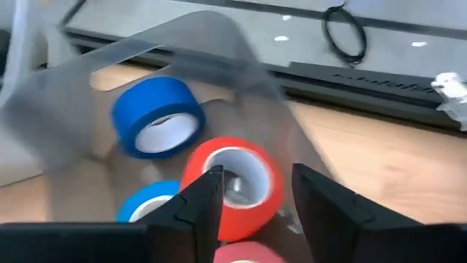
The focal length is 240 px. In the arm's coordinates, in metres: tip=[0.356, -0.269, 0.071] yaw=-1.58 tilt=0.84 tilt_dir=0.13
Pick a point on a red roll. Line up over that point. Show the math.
Red roll: at (244, 183)
Where the gripper would land: (260, 191)
Gap right in the image: about -0.010 m
Gap up in the image: about 0.007 m
Image right, in the arm's axes = (cos(yaw), sin(yaw)) = (cos(-1.58), sin(-1.58)) = (-0.009, -1.000)
Image up, in the arm's axes = (-sin(yaw), cos(yaw)) = (1.000, -0.009)
Move = gap right * image right + gap up * image up = -0.010 * (-0.009, -1.000) + 0.007 * (1.000, -0.009) = (0.007, 0.010) m
Target = tip + move = (0.356, -0.269) + (0.007, 0.010) = (0.363, -0.259) m
Distance to move = sqrt(0.007^2 + 0.010^2) = 0.012 m
Already lined up (within 0.02 m)? 0.012 < 0.02, so yes
